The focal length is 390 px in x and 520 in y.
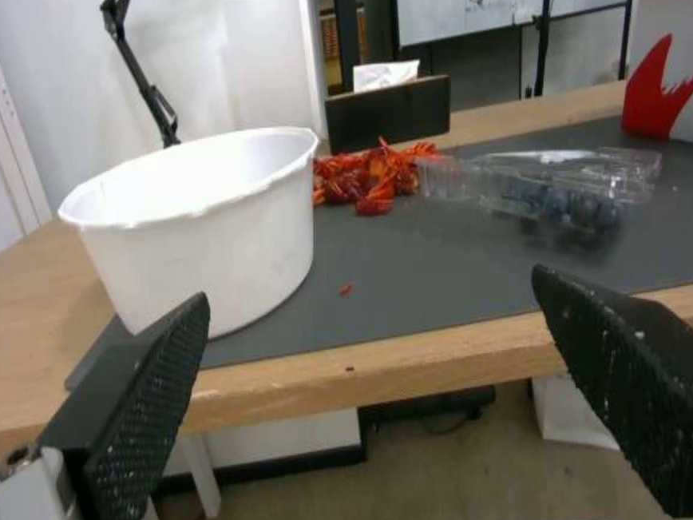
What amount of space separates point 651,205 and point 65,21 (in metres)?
1.026

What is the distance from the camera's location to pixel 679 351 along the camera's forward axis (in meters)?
0.078

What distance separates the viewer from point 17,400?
29.1 centimetres

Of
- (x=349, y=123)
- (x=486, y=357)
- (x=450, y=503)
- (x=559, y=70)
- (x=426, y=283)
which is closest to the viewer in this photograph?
(x=486, y=357)

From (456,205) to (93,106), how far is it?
819mm

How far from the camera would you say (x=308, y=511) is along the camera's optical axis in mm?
1084

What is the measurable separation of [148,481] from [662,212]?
0.449 metres

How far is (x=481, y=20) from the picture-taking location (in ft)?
7.997

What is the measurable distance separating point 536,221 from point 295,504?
3.158ft

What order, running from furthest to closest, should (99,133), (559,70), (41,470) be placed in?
(559,70)
(99,133)
(41,470)

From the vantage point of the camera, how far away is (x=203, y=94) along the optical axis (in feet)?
2.769

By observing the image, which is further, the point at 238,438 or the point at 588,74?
the point at 588,74

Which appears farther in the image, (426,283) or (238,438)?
(238,438)

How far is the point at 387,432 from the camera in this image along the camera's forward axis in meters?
1.254

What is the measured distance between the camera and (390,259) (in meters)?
0.377

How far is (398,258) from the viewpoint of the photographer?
376 millimetres

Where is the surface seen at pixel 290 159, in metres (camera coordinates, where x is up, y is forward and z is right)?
(0.084, 0.427, -0.062)

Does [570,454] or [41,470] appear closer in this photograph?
[41,470]

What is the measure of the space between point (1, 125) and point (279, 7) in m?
0.550

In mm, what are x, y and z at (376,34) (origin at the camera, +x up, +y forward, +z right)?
(1122, 2565, 198)

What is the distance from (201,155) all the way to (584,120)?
61.1 centimetres

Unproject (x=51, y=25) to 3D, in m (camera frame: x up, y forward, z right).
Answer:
(0.369, 0.783, -0.619)

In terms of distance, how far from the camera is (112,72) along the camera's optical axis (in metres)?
0.819
